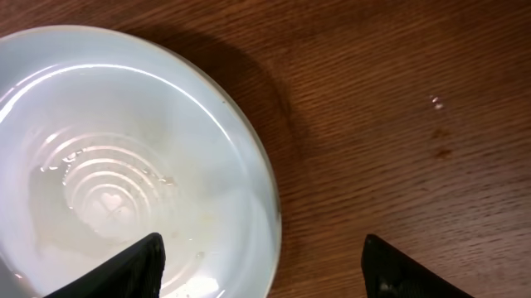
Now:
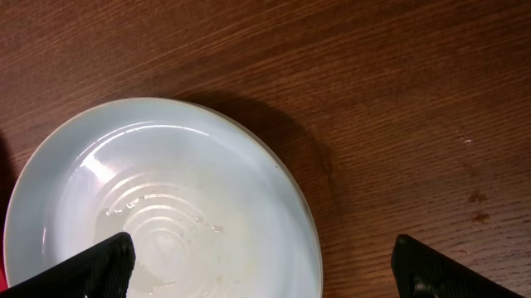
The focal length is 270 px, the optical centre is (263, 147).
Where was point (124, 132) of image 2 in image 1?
[50, 75]
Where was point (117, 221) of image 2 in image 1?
[54, 179]
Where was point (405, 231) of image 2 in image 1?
[368, 173]
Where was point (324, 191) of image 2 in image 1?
[283, 134]
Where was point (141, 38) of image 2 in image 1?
out of view
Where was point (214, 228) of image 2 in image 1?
[165, 180]
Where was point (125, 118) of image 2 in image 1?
[46, 56]
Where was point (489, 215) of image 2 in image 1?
[451, 151]
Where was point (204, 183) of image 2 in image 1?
[150, 131]
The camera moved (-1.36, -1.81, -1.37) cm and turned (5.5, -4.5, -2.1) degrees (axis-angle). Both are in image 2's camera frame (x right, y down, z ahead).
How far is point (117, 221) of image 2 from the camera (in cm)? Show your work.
Same point in image 1: (54, 179)
Lens distortion: small
Without the rotation = (54, 179) rotated by (-5.5, 4.5, 2.1) degrees = (82, 196)
Shift in x = 82 - 117 = -35 px
Pixels from centre = 82 - 263 = -181 px
Depth = (focal length · move right - pixels from centre · move ahead) / shift = (270 · (-1.36) - (-181) · (-1.37)) / (-35) = (-367.2 - 247.97) / (-35) = -615.17 / (-35) = 17.6 cm
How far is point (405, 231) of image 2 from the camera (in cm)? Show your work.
Same point in image 1: (368, 173)
Lens distortion: small
Without the rotation = (368, 173) rotated by (-5.5, 4.5, 2.1) degrees = (393, 205)
Shift in y = 205 - 231 = -26 px
Pixels from centre = 205 - 147 = 58 px
Depth = (focal length · move down - pixels from centre · move ahead) / shift = (270 · (-1.81) - 58 · (-1.37)) / (-26) = (-488.7 - (-79.46)) / (-26) = -409.24 / (-26) = 15.7 cm
